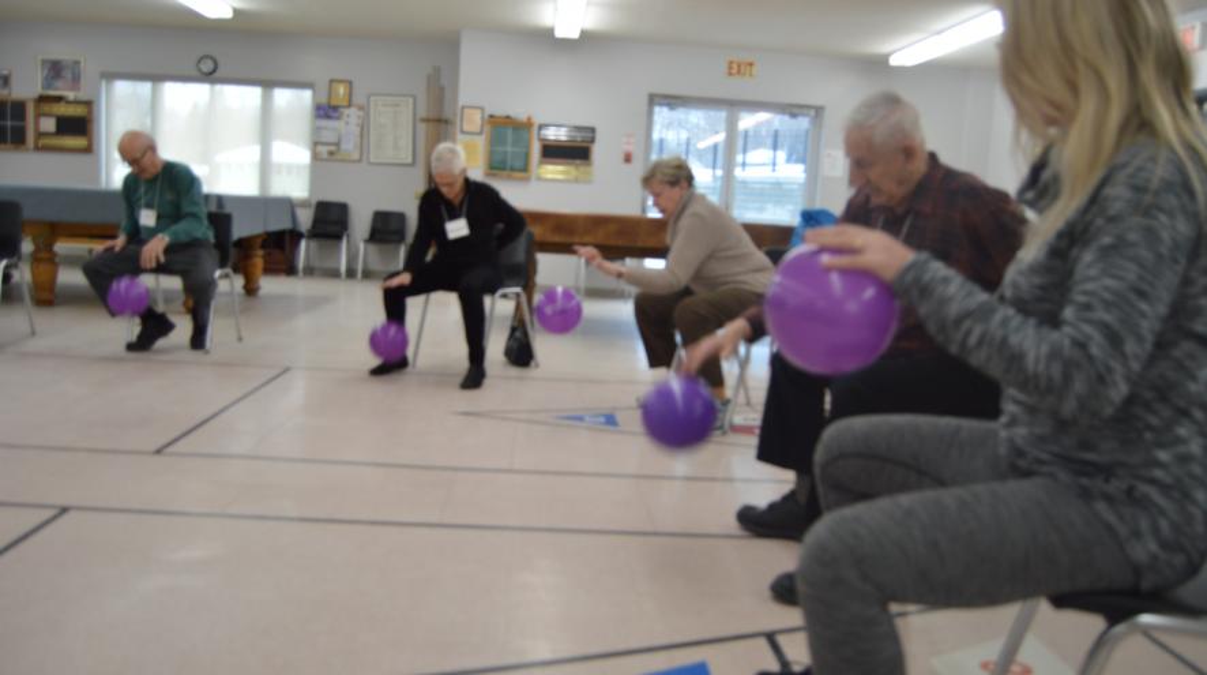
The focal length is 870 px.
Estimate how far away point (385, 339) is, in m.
4.305
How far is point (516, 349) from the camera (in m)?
4.906
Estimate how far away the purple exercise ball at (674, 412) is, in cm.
187.0
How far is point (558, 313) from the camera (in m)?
4.197
